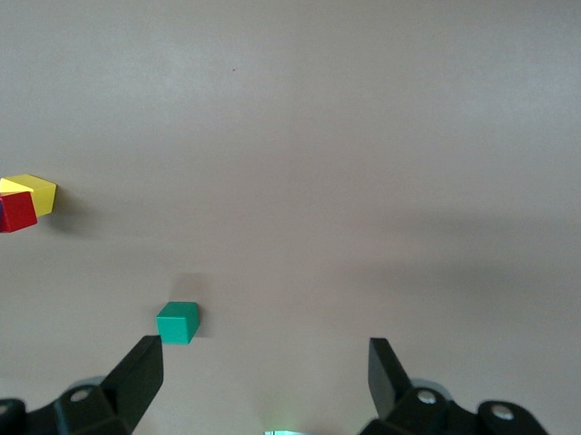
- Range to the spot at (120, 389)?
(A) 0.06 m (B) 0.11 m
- B
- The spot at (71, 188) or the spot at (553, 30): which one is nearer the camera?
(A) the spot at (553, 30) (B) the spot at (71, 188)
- A
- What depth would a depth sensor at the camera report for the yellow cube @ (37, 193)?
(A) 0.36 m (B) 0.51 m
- B
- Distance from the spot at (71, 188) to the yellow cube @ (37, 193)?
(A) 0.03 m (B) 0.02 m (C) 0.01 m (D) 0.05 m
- D
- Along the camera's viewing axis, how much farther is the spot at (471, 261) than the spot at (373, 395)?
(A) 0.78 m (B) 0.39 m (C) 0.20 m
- B
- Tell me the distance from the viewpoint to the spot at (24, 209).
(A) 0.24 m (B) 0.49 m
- B
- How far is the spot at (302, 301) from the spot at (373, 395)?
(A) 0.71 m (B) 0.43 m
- B
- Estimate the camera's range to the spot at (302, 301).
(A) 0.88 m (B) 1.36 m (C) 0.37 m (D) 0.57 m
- D
